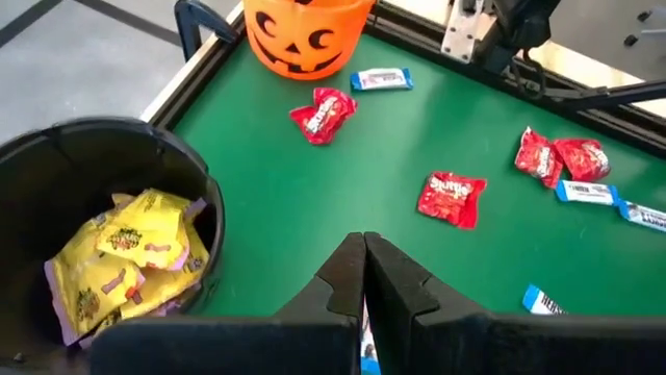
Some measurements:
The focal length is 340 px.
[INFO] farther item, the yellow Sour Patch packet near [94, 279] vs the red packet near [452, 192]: red packet
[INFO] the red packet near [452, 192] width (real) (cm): 7
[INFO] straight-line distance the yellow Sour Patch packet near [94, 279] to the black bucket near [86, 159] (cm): 10
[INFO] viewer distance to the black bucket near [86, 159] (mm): 279
